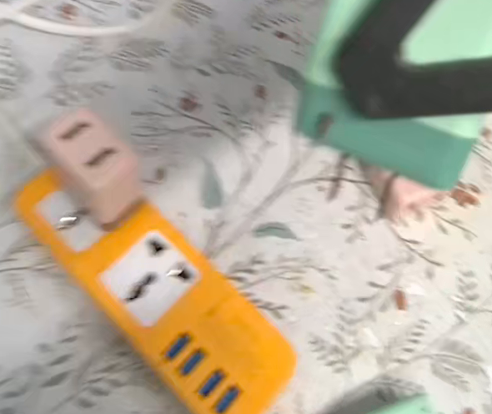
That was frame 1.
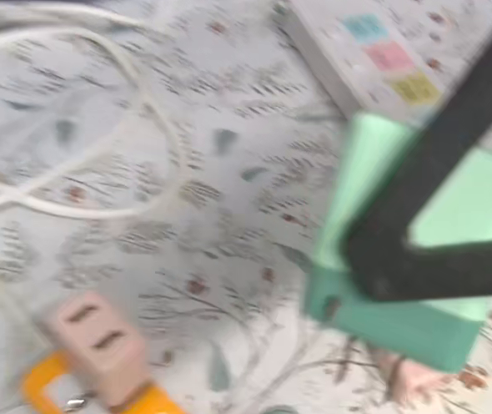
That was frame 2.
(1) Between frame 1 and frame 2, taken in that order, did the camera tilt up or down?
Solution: up
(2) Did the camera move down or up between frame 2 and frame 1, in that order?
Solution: down
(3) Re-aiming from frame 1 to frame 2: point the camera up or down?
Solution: up
